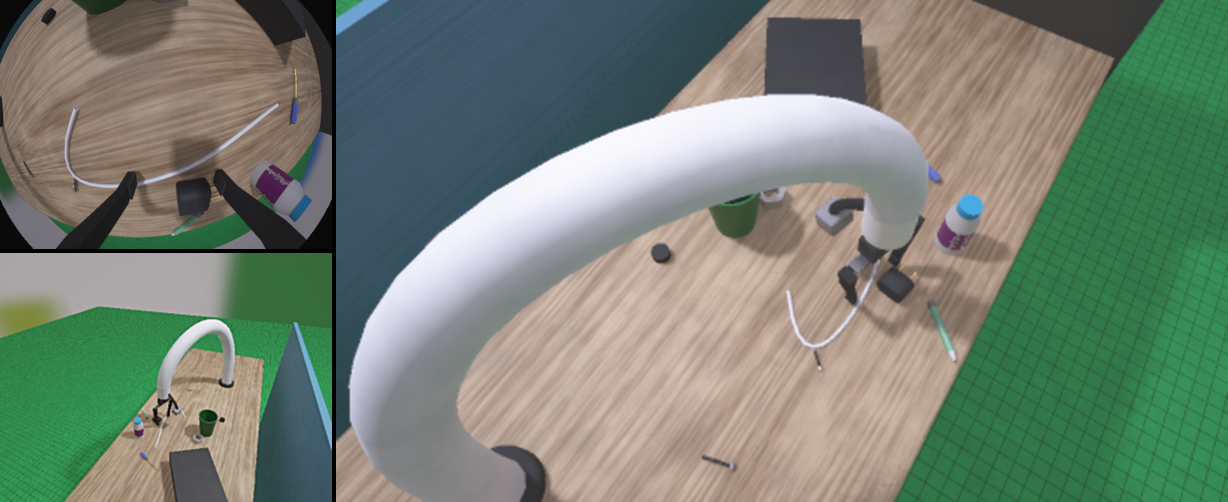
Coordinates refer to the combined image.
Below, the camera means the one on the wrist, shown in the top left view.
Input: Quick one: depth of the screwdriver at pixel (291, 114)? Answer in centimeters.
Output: 9.6 centimeters
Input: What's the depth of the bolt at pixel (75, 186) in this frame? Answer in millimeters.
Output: 96 millimeters
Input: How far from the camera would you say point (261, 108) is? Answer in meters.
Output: 0.094 meters
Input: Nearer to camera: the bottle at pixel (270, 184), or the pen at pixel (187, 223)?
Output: the bottle
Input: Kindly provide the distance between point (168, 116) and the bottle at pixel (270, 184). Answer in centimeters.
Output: 14.2 centimeters
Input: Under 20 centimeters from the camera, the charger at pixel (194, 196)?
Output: yes
